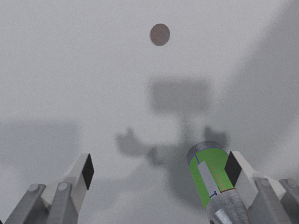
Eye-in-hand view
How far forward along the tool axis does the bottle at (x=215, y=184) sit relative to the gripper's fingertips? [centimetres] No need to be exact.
3 centimetres.
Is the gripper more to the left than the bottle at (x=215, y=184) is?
Yes.
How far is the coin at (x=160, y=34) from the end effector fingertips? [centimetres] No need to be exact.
12 centimetres.
